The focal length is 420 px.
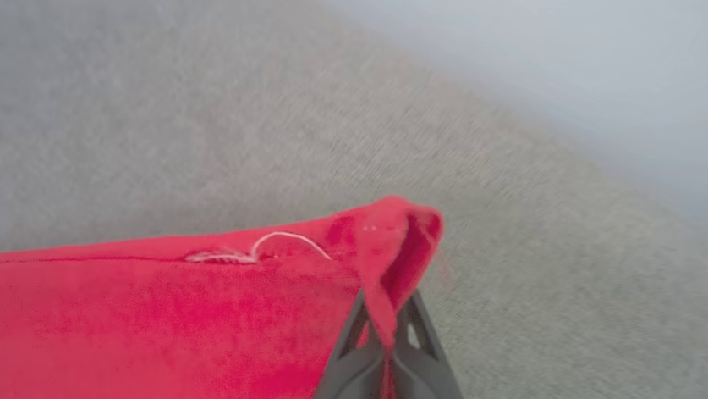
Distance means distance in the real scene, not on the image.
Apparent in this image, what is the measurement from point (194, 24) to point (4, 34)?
0.112m

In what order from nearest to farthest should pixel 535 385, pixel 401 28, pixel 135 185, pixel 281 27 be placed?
pixel 535 385
pixel 135 185
pixel 281 27
pixel 401 28

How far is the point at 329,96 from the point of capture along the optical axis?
0.805 feet

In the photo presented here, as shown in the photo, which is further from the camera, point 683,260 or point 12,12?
point 12,12

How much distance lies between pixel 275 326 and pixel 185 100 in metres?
0.137

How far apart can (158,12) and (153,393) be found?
22.2cm

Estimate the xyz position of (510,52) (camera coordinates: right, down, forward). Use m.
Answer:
(0.120, -0.112, 0.320)

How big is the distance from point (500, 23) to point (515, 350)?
0.232 meters

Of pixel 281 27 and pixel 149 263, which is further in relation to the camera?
pixel 281 27

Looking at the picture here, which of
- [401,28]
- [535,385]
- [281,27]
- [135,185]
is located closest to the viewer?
[535,385]

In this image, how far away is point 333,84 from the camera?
0.250 meters

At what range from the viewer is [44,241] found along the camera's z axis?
0.687 ft

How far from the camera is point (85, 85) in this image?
0.246m

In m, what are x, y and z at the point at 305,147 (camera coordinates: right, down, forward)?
(-0.025, -0.027, 0.228)

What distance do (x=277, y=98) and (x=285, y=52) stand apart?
0.035 meters

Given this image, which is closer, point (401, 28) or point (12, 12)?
point (12, 12)

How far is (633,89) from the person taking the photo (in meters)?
0.290

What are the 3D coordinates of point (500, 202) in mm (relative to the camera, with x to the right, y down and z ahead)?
(76, 2, 214)

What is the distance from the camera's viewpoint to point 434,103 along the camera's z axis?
0.765 ft

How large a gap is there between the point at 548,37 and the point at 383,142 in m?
0.160

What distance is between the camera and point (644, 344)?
0.183 metres

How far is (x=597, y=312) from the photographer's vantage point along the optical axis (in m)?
0.190

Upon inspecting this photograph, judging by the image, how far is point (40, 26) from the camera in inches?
10.46
